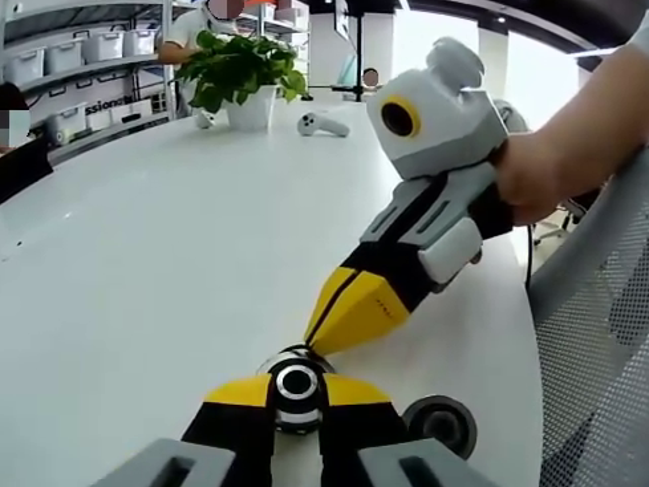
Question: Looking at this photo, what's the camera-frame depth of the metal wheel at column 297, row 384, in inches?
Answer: around 4.6 in

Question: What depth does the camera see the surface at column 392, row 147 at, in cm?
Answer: around 17.6 cm

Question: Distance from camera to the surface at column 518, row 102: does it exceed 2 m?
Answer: yes

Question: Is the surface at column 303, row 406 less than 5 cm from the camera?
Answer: no

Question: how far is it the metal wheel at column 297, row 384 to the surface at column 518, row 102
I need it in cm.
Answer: around 562.4 cm

